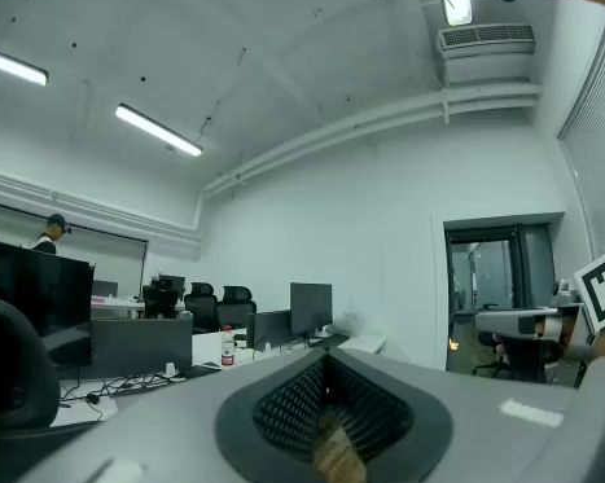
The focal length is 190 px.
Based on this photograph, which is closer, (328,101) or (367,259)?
(367,259)

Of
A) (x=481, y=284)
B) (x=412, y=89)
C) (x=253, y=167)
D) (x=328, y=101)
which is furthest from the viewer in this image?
(x=253, y=167)

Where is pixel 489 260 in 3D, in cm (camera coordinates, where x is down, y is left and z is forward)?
(17.0, -181.3, 140.9)

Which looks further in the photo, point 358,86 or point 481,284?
point 358,86

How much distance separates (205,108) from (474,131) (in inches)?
130.68

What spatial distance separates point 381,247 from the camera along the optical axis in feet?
5.914

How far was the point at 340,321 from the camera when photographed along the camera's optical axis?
5.291ft

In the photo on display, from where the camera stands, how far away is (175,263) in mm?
3509

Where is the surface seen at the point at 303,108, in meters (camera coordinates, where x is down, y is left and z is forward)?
(-1.745, 0.015, 2.294)

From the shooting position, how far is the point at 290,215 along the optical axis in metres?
2.630

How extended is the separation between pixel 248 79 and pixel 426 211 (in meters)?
2.490

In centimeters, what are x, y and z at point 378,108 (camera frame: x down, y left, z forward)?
(-131.7, -71.1, 161.5)

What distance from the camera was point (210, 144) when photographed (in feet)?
9.843

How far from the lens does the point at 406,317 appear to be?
4.921 feet

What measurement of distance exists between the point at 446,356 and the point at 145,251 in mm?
4534

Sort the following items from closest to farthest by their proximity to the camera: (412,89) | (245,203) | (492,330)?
(492,330) → (412,89) → (245,203)

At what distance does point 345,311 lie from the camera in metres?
1.745

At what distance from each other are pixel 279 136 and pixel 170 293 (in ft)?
9.392

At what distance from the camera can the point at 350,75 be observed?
5.915ft

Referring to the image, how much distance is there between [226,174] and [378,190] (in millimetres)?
2355

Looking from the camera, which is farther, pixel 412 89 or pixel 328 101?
pixel 328 101

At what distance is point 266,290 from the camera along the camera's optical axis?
2.580m

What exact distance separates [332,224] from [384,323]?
119.6cm
